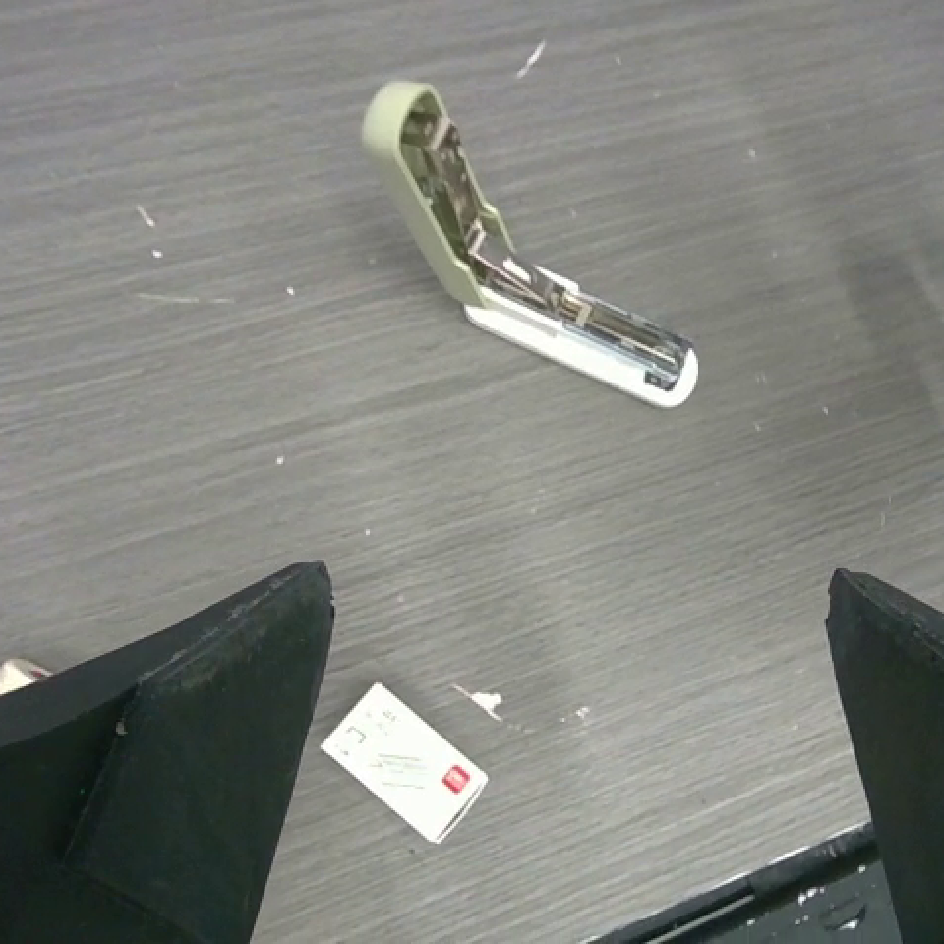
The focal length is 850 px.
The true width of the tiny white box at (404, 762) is 0.03m.
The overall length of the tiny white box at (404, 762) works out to 0.06m.
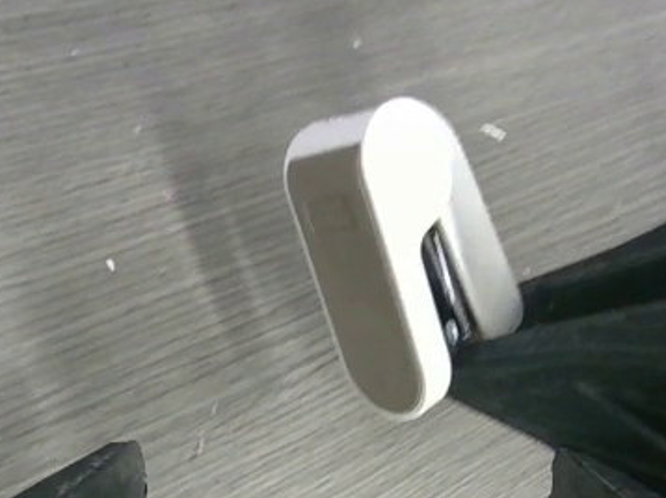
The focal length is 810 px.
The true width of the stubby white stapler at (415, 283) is 0.04m.
